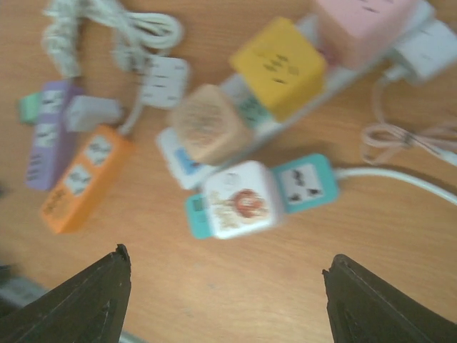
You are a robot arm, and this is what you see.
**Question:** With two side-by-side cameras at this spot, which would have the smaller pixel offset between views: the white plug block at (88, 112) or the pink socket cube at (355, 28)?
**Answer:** The white plug block.

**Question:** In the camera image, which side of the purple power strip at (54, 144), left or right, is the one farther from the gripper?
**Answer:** Left.

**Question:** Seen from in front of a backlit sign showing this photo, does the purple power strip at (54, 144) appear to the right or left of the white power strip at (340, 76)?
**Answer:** Left.

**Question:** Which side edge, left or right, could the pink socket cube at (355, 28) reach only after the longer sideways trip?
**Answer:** Left.

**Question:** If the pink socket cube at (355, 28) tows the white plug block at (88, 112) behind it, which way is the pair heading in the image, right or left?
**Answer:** Right.

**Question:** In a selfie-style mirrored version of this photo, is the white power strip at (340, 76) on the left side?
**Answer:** Yes.

